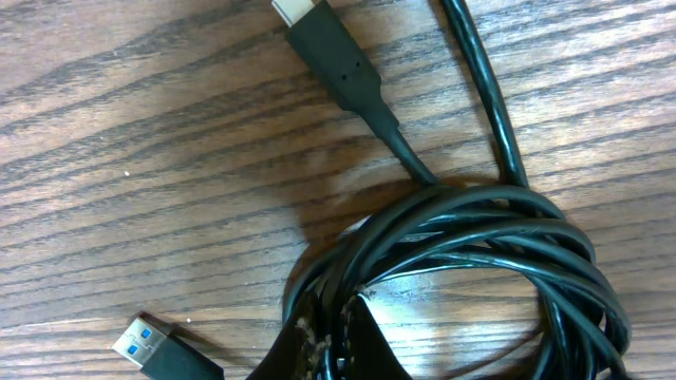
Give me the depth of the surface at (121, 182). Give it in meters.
0.101 meters
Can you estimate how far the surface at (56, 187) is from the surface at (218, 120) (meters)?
0.056 meters
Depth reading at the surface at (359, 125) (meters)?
0.093 meters
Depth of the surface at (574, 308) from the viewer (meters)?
0.107 meters
